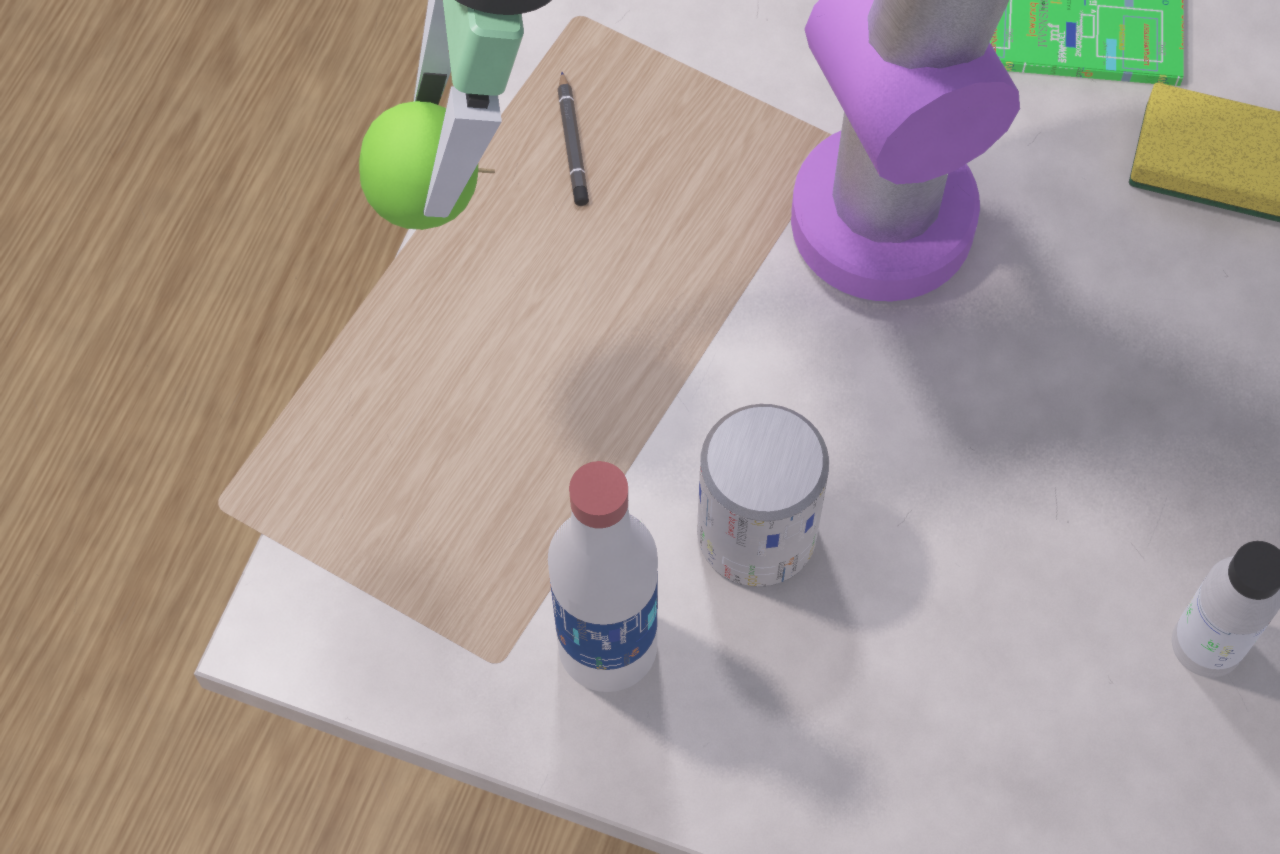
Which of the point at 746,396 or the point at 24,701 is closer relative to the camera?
the point at 746,396

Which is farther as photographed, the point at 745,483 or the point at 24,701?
the point at 24,701

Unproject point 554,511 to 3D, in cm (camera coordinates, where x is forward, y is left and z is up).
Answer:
(130.8, 5.3, -5.3)

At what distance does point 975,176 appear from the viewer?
141.3cm

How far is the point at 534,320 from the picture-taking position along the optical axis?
136.7cm

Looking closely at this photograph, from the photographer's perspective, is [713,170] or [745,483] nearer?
[745,483]

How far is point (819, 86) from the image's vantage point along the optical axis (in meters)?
1.45

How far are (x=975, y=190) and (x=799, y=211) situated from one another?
11.6cm

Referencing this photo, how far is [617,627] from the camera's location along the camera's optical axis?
3.808ft

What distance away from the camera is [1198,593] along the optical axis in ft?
3.96

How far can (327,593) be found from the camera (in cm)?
128.6

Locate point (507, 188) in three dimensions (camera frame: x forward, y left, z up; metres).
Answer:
(1.411, 0.089, 0.160)

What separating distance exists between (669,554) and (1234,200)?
44.8 cm

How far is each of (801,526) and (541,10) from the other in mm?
465

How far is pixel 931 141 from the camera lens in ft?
4.00

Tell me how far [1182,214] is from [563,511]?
18.17 inches

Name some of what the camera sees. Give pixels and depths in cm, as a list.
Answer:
- bottle (604, 583): 111.8 cm

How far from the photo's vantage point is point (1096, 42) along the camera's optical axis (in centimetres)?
144.8
